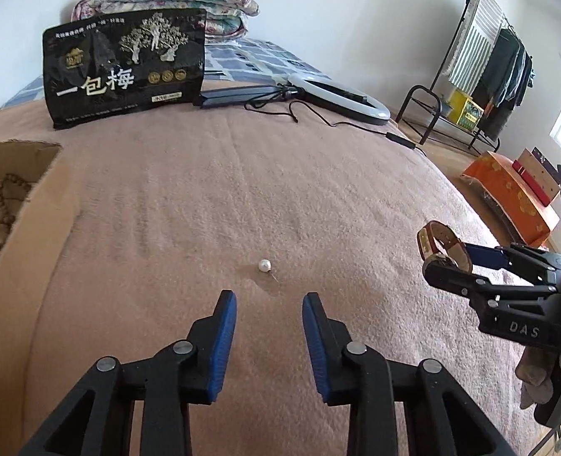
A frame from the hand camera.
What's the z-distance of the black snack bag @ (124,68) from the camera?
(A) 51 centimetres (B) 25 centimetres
B
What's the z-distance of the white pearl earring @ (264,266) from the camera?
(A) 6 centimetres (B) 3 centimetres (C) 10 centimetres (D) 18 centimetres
D
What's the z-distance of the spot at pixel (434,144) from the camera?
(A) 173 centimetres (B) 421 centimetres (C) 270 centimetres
A
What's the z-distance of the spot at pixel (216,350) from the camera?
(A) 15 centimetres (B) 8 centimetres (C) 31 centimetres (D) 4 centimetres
B
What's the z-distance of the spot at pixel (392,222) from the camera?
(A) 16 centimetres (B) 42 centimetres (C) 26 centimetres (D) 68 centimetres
C
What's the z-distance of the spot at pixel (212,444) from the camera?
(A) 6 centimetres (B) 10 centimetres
B
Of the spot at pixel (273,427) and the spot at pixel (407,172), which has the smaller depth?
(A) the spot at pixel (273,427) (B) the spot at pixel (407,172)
A
